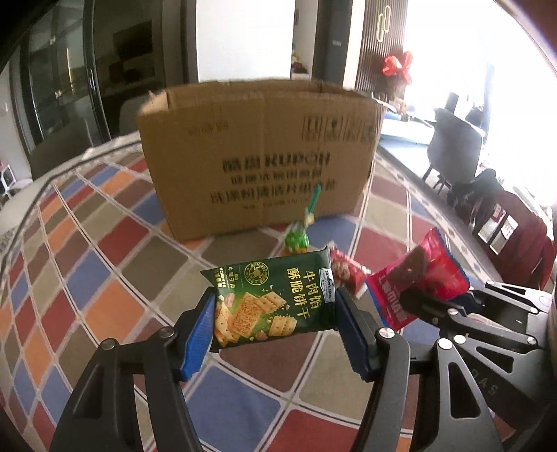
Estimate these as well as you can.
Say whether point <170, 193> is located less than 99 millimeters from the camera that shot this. no
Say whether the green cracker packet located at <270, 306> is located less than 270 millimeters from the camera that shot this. yes
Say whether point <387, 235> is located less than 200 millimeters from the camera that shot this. no
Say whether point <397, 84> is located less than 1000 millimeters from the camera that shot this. no
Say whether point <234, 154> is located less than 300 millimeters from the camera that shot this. yes
